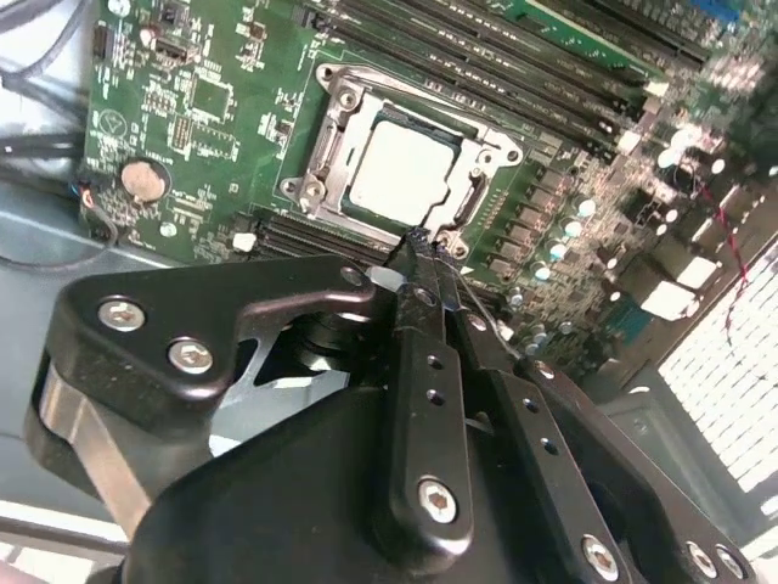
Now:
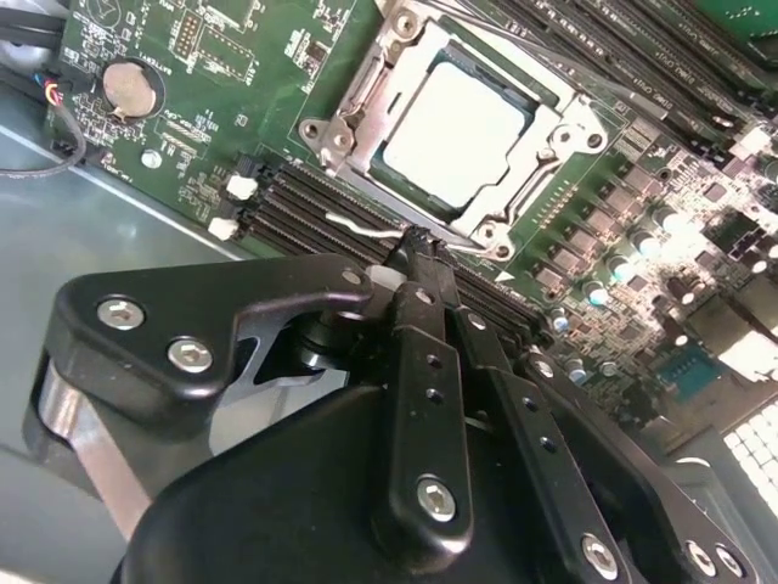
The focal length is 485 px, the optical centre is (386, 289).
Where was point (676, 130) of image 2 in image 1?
[572, 139]
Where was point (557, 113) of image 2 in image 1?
[477, 142]
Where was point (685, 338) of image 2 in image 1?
[618, 294]
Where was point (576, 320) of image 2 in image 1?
[530, 294]
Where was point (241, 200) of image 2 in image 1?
[246, 251]
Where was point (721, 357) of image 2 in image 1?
[643, 305]
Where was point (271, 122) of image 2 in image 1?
[257, 185]
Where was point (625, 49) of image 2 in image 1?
[519, 88]
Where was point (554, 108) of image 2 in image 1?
[475, 139]
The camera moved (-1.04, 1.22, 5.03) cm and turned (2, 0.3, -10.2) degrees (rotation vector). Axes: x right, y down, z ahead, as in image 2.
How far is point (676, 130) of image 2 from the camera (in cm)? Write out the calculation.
Match in image 1: (572, 139)
Lens distortion: small
Without the rotation = (572, 139) rotated by (-2, -0.3, 10.2) degrees = (589, 192)
Shift in x = 589 - 676 = -87 px
Pixels from centre = 589 - 386 = 203 px
Depth = (focal length × move right - pixels from centre × move ahead) / shift = (485 × (-1.04) - 203 × 5.03) / (-87) = (-504.4 - 1021.09) / (-87) = -1525.49 / (-87) = 17.5 cm
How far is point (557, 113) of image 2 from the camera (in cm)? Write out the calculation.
Match in image 1: (477, 142)
Lens distortion: small
Without the rotation = (477, 142) rotated by (-2, -0.3, 10.2) degrees = (496, 178)
Shift in y = 178 - 113 = 65 px
Pixels from centre = 178 - 289 = -111 px
Depth = (focal length × move down - pixels from centre × move ahead) / shift = (485 × 1.22 - (-111) × 5.03) / 65 = (591.7 - (-558.33)) / 65 = 1150.03 / 65 = 17.7 cm
